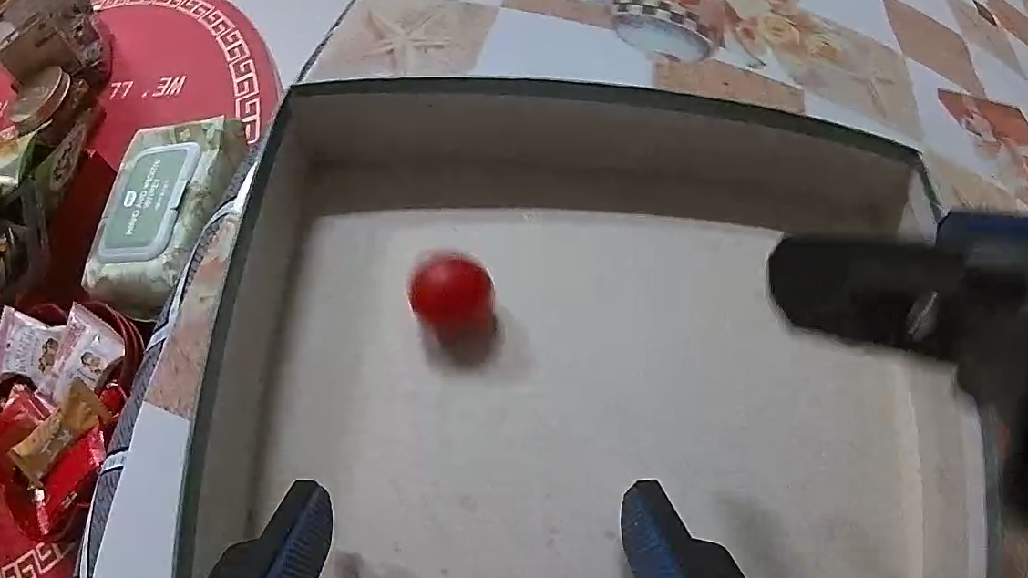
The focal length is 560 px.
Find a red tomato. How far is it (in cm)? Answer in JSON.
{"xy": [450, 292], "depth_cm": 14.1}
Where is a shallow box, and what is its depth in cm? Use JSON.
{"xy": [590, 100], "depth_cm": 14.8}
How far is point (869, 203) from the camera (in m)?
0.16
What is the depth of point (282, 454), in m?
0.14
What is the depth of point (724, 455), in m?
0.14
